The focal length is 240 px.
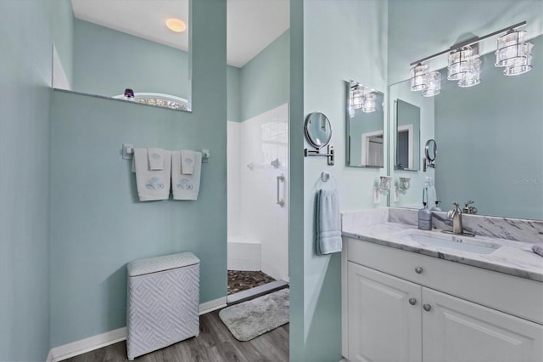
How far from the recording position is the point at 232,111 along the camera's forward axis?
12.5 feet

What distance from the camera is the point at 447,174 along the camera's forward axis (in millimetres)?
1633

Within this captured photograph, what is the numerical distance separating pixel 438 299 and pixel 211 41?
2.60 meters

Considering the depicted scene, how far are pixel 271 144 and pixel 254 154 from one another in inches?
18.4

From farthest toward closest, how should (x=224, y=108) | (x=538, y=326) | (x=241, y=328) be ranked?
(x=224, y=108) > (x=241, y=328) > (x=538, y=326)

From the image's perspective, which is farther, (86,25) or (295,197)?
(86,25)

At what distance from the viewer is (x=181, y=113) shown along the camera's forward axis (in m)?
2.15

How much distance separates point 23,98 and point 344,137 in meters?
1.68

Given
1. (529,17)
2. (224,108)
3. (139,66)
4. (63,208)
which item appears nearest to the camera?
(529,17)

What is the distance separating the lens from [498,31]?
1.40 meters

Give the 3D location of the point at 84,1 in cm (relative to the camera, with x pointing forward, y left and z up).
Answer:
(246, 192, 184)

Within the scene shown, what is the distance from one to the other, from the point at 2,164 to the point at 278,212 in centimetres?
240

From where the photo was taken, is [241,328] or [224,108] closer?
[241,328]

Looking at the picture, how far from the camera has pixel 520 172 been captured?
1.33 m

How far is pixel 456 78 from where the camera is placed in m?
1.55

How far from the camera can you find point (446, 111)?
5.37 ft

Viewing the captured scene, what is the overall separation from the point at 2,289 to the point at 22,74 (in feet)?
2.88

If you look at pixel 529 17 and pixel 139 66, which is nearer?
pixel 529 17

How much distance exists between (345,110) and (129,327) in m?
2.11

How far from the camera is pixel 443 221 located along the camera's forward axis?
62.6 inches

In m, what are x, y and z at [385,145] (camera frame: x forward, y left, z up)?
(1.94, -0.92, 0.28)

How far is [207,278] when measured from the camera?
228 centimetres

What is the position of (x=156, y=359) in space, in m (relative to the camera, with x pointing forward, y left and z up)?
(1.67, 0.80, -1.24)
